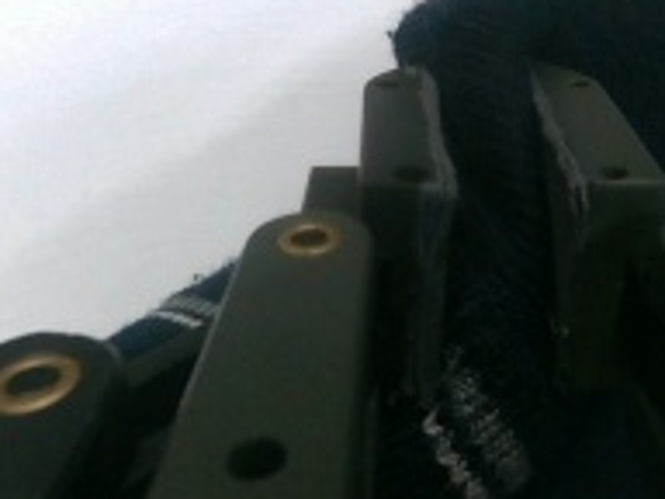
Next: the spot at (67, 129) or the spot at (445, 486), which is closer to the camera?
spot at (445, 486)

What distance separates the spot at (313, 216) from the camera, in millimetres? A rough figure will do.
87

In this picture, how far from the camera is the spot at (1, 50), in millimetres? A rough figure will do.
236

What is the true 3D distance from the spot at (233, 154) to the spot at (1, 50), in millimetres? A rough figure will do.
81

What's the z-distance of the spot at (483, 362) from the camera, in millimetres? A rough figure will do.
101

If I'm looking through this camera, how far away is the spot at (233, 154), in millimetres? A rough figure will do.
220

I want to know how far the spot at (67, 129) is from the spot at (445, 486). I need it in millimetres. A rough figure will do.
166

